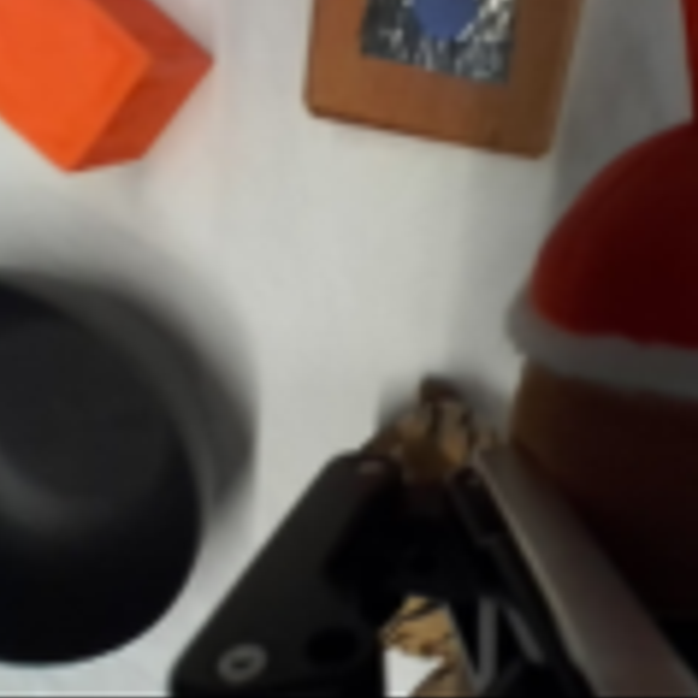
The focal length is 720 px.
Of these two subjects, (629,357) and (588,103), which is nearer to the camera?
(629,357)

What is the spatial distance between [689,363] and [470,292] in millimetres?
197

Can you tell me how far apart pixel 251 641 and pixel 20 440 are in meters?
0.320

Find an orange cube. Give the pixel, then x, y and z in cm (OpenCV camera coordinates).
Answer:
(73, 56), at (-9.0, -9.8, 25.4)

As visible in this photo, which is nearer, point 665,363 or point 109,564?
point 665,363

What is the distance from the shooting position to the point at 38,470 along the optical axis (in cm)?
37.3

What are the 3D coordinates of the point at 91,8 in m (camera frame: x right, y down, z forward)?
(-0.083, -0.112, 0.248)

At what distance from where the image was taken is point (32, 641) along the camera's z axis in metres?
0.339

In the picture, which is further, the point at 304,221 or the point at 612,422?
the point at 304,221

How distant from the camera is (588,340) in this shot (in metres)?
0.111

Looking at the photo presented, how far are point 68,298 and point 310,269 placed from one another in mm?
92

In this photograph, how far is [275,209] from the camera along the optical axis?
30.6cm

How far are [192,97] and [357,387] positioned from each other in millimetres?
138

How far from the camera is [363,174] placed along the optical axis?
0.293 meters

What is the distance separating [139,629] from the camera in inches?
12.43

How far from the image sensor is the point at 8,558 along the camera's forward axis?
369 millimetres

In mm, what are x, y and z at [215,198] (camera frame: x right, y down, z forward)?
(-54, -63, 311)

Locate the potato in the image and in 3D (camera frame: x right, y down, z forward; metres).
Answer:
(689, 505), at (0.049, 0.023, 0.098)

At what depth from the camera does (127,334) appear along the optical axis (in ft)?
0.947
